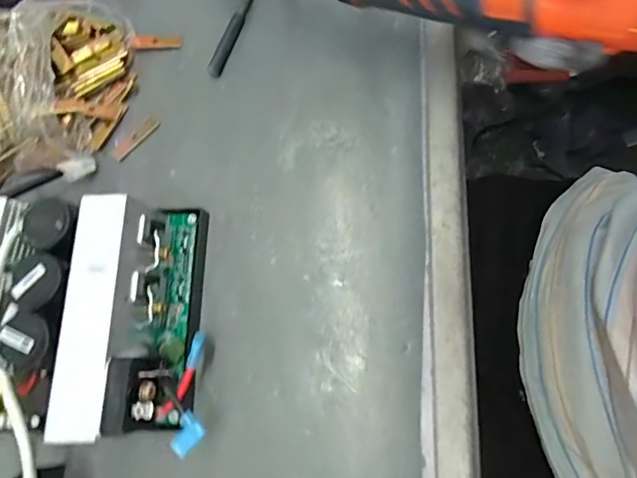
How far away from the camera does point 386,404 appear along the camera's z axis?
11.12 inches

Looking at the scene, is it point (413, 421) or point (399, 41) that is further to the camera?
point (399, 41)

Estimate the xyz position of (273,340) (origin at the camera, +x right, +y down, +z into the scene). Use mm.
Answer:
(-26, 61, 296)

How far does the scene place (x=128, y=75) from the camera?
1.117 ft

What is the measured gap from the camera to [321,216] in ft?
0.991

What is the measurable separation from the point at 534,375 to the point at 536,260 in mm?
96

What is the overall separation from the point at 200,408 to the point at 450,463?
148mm

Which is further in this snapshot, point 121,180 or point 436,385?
point 121,180

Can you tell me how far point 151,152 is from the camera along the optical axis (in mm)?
331

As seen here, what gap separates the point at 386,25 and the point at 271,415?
0.277 m

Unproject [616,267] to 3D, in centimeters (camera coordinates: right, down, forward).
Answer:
(21.4, 2.1, 31.5)

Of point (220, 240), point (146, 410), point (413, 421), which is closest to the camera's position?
point (146, 410)

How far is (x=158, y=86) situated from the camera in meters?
0.337

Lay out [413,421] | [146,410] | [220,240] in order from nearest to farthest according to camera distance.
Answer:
[146,410]
[413,421]
[220,240]

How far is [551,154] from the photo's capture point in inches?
39.88

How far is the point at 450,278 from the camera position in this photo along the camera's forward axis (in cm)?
29.3

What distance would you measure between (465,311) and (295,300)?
10.8 cm

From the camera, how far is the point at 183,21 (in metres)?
0.344

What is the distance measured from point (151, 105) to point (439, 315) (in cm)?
24.8

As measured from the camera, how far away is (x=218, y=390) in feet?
0.965

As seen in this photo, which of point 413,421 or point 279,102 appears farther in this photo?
point 279,102

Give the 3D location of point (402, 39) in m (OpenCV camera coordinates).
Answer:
(0.063, -0.148, 0.321)

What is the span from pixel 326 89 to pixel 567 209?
0.253 metres
